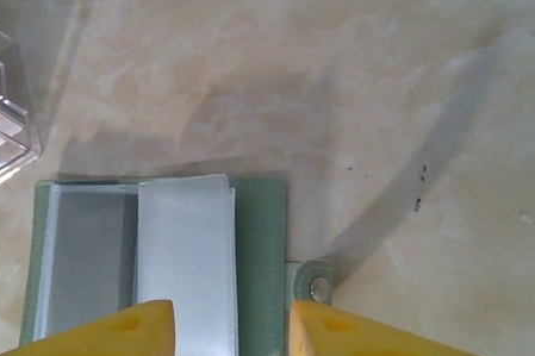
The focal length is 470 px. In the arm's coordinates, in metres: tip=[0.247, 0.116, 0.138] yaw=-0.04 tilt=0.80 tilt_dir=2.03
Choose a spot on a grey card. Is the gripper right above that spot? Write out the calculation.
Grey card: pixel (87, 267)
Where the gripper would land: (360, 285)
Gap right in the image ≈ -0.141 m
Gap up in the image ≈ 0.008 m
Image right, in the arm's axes = (cos(yaw), sin(yaw)) = (cos(-0.04), sin(-0.04)) = (0.999, -0.040)
Image up, in the arm's axes = (-sin(yaw), cos(yaw)) = (0.040, 0.999)
Move = gap right × image right + gap up × image up = -0.141 × (0.999, -0.040) + 0.008 × (0.040, 0.999) = (-0.141, 0.014) m
Goal = tip + move = (0.247, 0.116) + (-0.141, 0.014) = (0.106, 0.130) m
Length of the move = √((-0.141)² + 0.014²) = 0.142 m
Lined up (within 0.02 m)? 0.142 ≥ 0.02, so no
